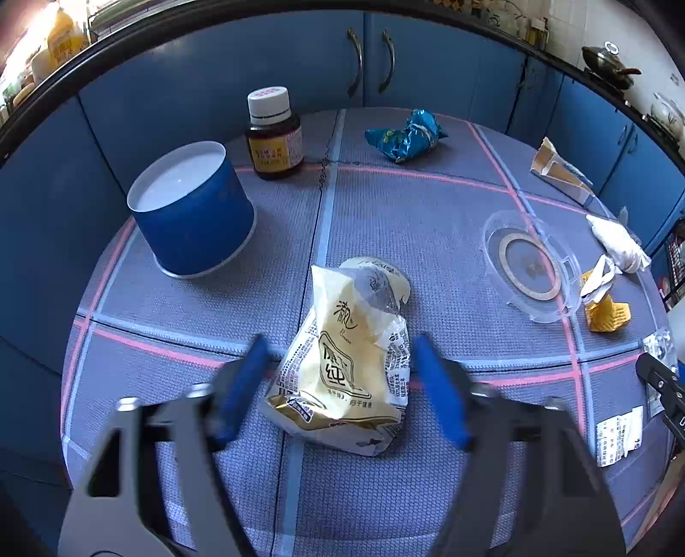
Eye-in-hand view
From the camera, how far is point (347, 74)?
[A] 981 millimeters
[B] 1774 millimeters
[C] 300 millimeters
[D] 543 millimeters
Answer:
C
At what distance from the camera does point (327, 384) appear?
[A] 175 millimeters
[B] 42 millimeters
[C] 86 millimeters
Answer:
C
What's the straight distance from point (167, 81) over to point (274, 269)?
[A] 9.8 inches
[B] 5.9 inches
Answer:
A
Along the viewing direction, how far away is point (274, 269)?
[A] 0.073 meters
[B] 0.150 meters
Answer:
B
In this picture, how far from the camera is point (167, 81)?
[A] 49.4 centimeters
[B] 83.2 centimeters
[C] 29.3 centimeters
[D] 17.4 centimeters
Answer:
D
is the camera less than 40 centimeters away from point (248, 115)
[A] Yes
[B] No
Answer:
A
